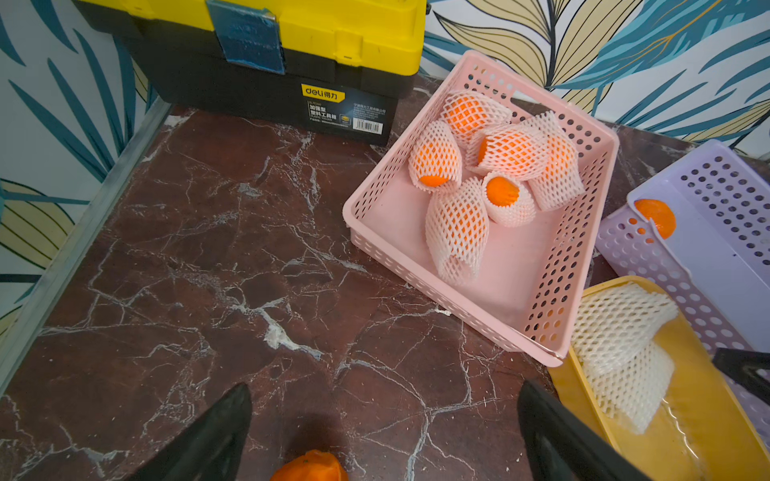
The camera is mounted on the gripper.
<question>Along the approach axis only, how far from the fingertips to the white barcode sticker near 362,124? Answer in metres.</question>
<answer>0.34 metres</answer>
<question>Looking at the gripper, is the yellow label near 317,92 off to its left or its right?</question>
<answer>left</answer>
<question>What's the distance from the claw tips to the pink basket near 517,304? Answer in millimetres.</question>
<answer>313 millimetres</answer>
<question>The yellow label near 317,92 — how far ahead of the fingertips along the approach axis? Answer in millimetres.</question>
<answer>319 millimetres</answer>
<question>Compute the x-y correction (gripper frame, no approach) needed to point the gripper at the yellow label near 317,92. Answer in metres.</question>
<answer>left 0.08 metres; up 0.09 metres</answer>
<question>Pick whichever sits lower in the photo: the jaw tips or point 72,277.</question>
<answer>the jaw tips</answer>
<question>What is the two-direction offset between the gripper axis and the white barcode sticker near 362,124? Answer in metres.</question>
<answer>left 0.03 metres; up 0.05 metres</answer>
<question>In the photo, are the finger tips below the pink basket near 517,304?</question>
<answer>yes</answer>
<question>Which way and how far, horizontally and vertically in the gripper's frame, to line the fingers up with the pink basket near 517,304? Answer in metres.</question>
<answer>right 0.18 metres; down 0.14 metres</answer>
